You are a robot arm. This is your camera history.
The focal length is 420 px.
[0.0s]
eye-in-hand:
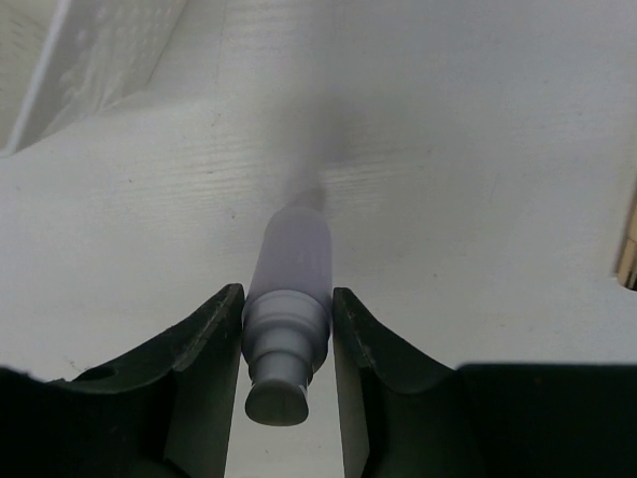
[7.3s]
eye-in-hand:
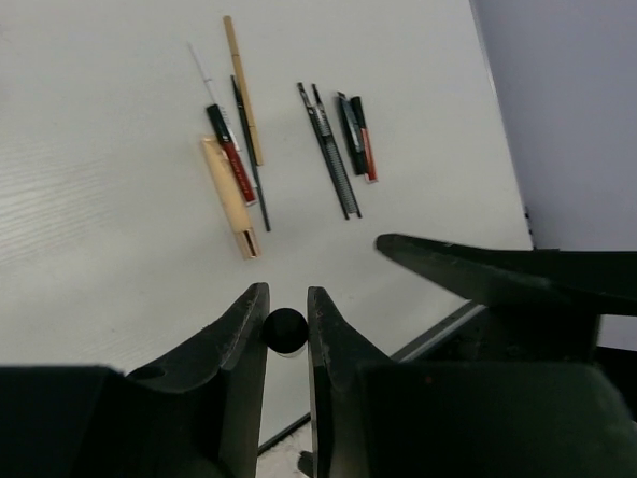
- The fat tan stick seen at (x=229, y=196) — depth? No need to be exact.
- 40 cm
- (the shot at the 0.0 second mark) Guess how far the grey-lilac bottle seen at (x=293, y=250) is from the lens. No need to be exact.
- 16 cm
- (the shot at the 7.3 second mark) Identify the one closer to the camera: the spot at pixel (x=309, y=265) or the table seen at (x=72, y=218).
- the table seen at (x=72, y=218)
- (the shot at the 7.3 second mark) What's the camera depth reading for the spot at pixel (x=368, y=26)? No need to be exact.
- 53 cm
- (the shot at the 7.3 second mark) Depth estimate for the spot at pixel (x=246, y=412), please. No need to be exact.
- 9 cm
